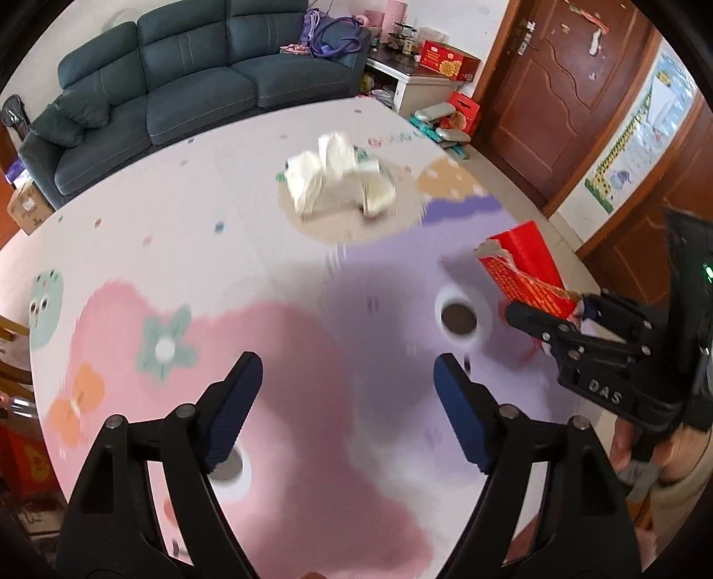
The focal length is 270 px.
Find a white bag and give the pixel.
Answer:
[339,183]

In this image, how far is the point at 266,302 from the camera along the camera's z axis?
231mm

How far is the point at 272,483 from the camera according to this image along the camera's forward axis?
16.0 centimetres

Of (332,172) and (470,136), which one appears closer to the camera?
(332,172)

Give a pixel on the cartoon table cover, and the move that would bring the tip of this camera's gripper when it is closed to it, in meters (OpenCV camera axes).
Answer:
(156, 250), offset (-0.204, -0.069, 0.109)

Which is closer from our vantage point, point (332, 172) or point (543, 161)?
point (332, 172)

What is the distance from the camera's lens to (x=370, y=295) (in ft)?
0.817

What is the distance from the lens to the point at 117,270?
0.221 meters

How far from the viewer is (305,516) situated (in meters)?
0.150

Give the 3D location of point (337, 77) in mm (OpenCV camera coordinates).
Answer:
(-79, -1279, 1378)

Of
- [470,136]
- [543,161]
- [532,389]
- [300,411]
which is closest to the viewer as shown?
[300,411]

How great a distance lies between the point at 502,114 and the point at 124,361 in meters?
2.487

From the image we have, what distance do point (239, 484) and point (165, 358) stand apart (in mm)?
120

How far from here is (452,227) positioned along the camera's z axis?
30.8cm

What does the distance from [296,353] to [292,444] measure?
0.242ft

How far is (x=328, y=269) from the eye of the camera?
255 mm

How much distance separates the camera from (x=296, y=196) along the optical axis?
0.268 m

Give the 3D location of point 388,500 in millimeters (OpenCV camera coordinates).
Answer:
(30, 170, 164)

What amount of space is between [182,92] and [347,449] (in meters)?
1.755
